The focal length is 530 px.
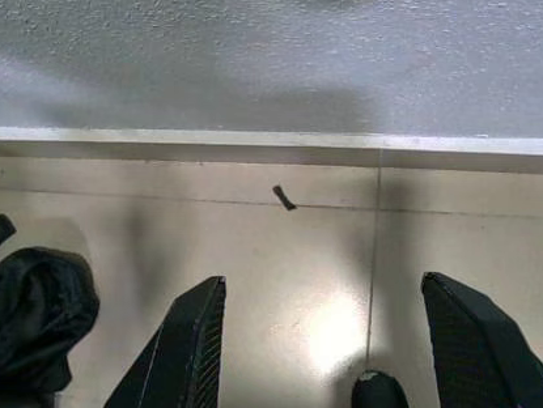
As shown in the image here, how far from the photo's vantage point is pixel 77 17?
0.357 meters

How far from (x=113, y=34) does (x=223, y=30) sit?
82 mm

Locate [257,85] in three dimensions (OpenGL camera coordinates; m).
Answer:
(-0.012, 0.102, -0.459)

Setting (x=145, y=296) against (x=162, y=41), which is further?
(x=145, y=296)

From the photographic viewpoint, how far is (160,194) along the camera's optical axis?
2.431ft

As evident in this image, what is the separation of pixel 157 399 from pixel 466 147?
1.816 ft

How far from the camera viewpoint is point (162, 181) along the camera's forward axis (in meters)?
0.742

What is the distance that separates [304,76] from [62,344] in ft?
1.677

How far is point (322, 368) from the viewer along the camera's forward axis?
67.1 centimetres

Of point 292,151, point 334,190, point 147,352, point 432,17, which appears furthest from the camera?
point 334,190

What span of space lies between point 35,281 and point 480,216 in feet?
1.911

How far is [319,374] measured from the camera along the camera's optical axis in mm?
670

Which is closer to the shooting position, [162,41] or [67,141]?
[162,41]

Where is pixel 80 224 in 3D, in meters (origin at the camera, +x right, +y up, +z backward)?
(-0.275, -0.029, -0.759)

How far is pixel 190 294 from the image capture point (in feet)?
0.337

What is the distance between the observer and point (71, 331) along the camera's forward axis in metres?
0.715

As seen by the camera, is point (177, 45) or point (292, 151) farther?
point (292, 151)

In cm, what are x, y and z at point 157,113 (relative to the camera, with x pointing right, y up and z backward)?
(-11.9, 9.5, -55.8)

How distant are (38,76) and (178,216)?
296 millimetres

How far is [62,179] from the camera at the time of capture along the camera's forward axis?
0.773 meters

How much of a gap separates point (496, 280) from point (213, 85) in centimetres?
42.3

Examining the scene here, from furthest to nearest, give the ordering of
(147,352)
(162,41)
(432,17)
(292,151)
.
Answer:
(292,151) > (162,41) > (432,17) > (147,352)

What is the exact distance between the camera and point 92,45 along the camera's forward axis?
1.317 ft
